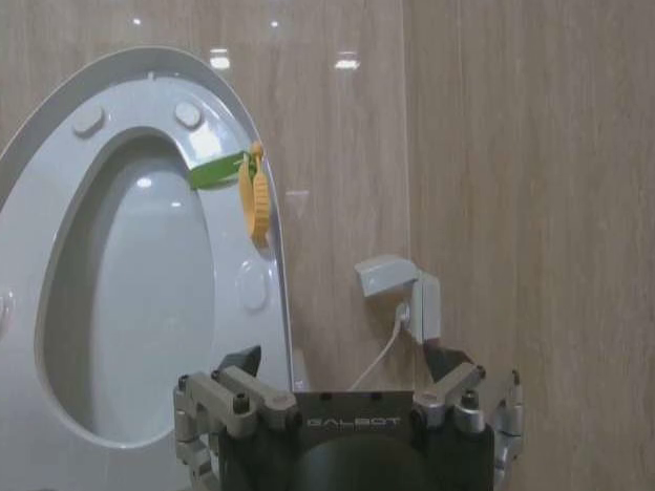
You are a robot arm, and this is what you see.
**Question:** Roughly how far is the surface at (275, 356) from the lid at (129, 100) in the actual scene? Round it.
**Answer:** 34 centimetres

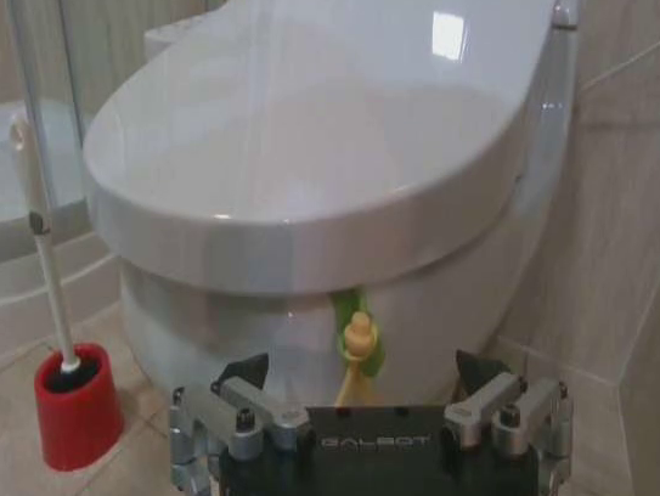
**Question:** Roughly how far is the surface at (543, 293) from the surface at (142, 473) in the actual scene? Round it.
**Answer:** 67 centimetres

